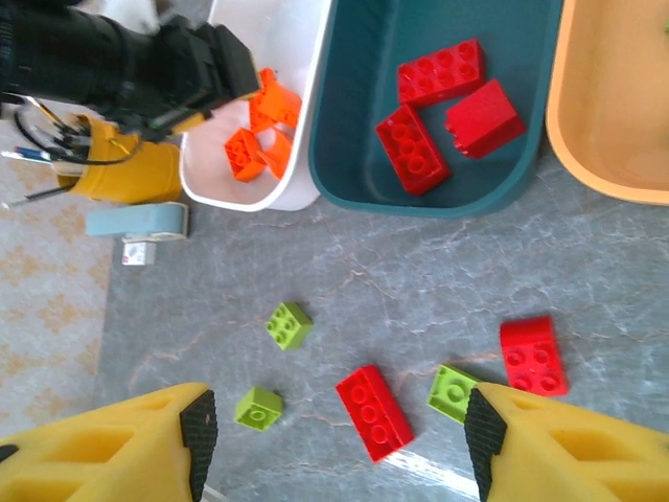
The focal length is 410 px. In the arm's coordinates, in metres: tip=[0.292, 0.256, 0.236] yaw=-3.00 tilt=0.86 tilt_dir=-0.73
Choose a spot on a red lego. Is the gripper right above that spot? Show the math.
Red lego: pixel (373, 411)
Spot straight below the gripper: (535, 346)
Error right in the picture ≈ -0.118 m
Error up in the picture ≈ -0.053 m
Picture right, in the arm's axes = (cos(yaw), sin(yaw)) = (cos(-3.00), sin(-3.00)) = (-0.990, -0.141)
Picture up, in the arm's axes = (-sin(yaw), cos(yaw)) = (0.141, -0.990)
Move = error right × picture right + error up × picture up = -0.118 × (-0.990, -0.141) + (-0.053) × (0.141, -0.990) = (0.109, 0.069) m
New position = tip + move = (0.292, 0.256) + (0.109, 0.069) = (0.401, 0.325) m
Length of the move = √(0.109² + 0.069²) = 0.129 m
Lined up (within 0.02 m)? 0.129 ≥ 0.02, so no
